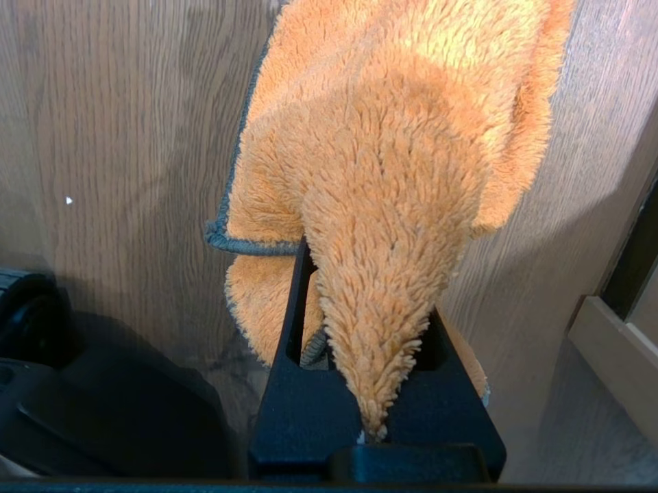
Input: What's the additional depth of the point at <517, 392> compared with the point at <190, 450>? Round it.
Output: Approx. 14 centimetres
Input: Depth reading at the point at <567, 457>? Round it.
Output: Approx. 67 centimetres
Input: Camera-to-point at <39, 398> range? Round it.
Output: Approx. 32 centimetres
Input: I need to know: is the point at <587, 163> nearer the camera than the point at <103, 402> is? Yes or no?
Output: No
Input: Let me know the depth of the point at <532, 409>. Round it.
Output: Approx. 62 centimetres
